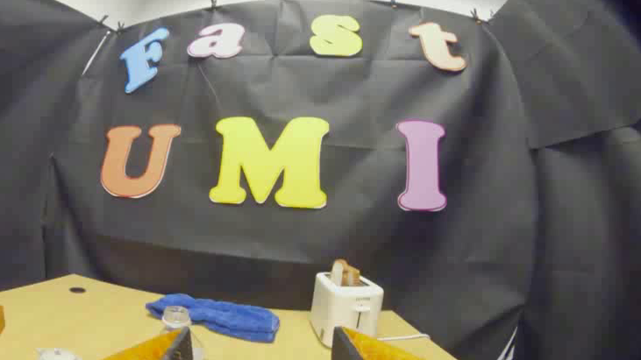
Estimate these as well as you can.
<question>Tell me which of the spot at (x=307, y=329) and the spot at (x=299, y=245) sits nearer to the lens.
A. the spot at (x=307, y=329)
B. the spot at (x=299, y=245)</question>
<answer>A</answer>
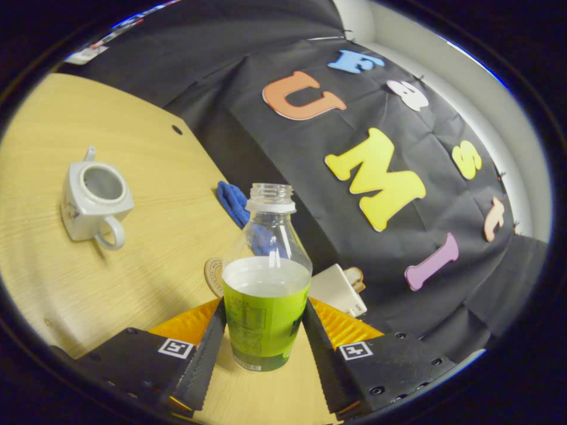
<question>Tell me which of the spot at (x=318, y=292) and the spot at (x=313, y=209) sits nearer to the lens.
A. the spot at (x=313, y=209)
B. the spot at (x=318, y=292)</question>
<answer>B</answer>
